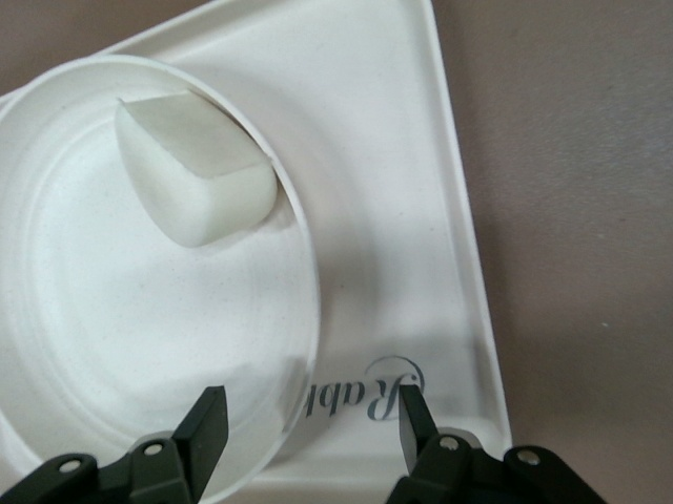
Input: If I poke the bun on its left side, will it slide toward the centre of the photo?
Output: Yes
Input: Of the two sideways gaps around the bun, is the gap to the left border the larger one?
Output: No
